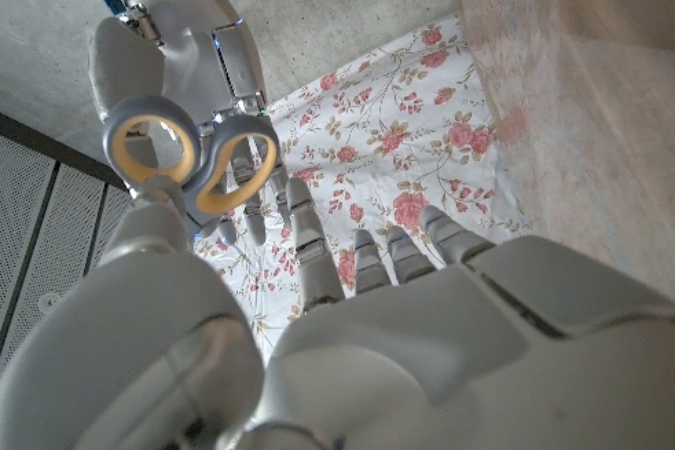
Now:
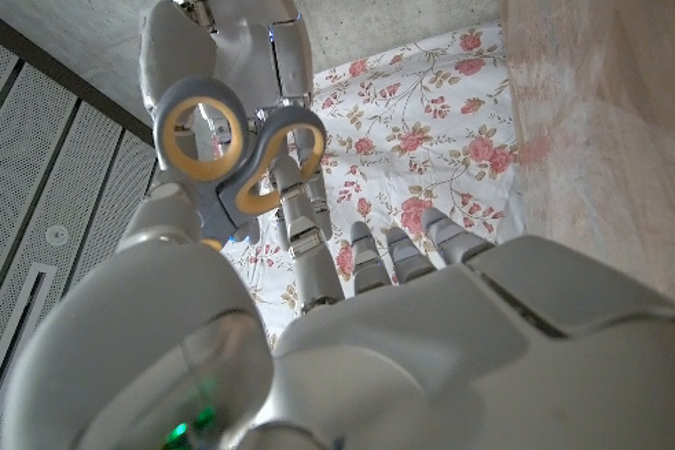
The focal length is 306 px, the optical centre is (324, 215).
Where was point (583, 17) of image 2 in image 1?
out of view
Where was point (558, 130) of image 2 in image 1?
[531, 94]
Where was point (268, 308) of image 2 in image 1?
[273, 332]
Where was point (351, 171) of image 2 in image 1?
[338, 180]
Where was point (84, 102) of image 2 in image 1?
[63, 164]
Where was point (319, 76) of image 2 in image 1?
[292, 96]
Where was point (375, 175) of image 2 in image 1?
[363, 179]
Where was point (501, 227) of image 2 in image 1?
[494, 205]
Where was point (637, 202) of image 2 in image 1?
[621, 139]
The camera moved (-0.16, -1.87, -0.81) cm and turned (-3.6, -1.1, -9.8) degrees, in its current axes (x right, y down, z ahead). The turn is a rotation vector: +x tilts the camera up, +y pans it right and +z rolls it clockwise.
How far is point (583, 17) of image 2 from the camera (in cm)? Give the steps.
In image 1: out of view, so can't triangulate
Estimated depth ≈ 30.2 cm
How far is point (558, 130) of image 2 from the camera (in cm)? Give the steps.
In image 1: (531, 94)
Lens distortion: small, but non-square pixels can throw off triangulation
Estimated depth ≈ 38.7 cm
